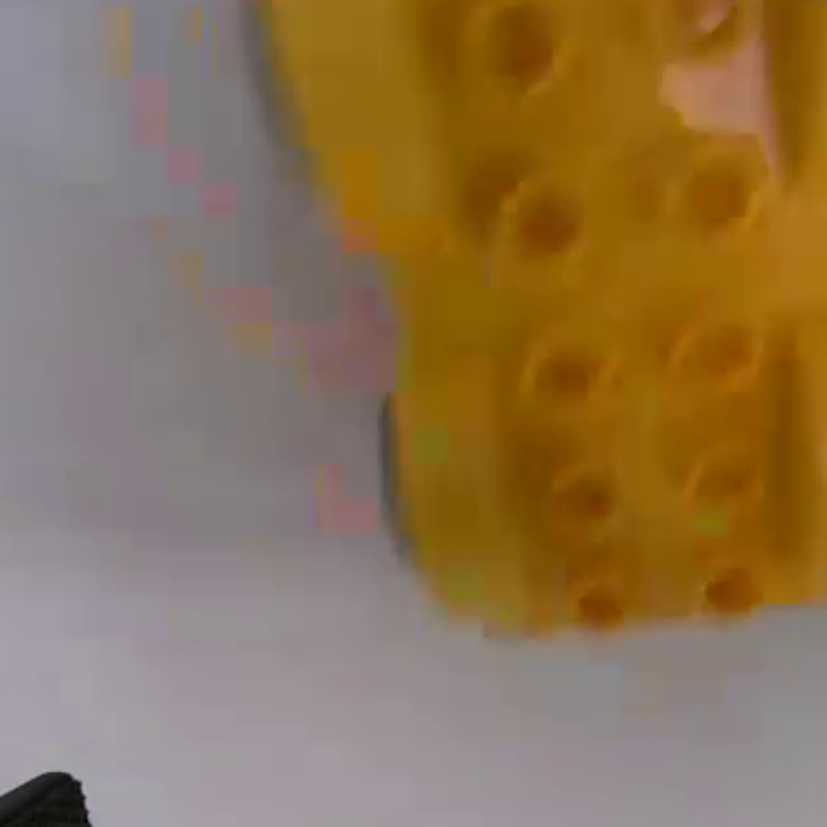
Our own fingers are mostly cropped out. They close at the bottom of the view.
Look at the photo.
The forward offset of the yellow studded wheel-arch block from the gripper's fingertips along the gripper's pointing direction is 15 mm.
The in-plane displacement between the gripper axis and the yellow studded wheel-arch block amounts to 10 mm to the right and 65 mm up.
